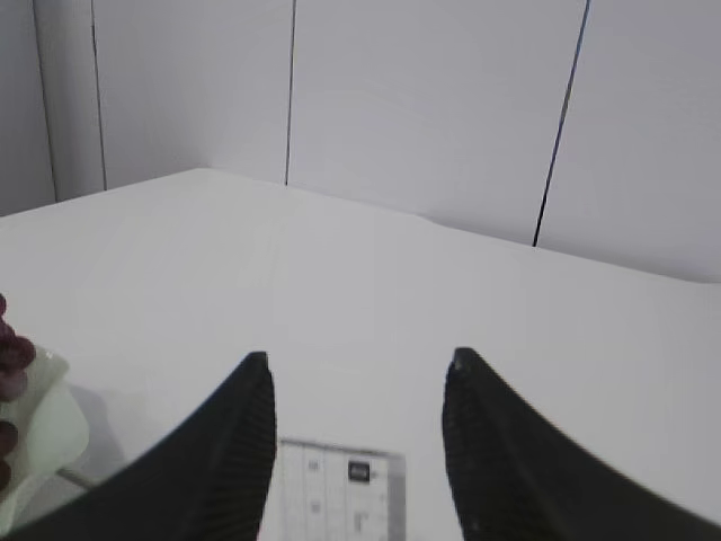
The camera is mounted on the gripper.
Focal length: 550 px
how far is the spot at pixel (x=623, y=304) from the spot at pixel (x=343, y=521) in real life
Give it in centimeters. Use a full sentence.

Between the spot at pixel (x=343, y=521) and the spot at pixel (x=623, y=304), the distance is 54.8 centimeters.

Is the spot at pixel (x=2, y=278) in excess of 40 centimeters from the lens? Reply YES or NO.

YES

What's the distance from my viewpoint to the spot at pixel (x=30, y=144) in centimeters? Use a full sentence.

The spot at pixel (x=30, y=144) sits 109.3 centimeters from the camera.

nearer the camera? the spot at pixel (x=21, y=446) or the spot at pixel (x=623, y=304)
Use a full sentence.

In the depth comparison of the spot at pixel (x=21, y=446) and the spot at pixel (x=623, y=304), the closer one is the spot at pixel (x=21, y=446).

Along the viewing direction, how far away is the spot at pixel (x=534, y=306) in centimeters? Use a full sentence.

The distance from the camera to the spot at pixel (x=534, y=306) is 57.1 centimeters.

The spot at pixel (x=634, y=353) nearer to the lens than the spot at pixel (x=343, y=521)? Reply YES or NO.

NO

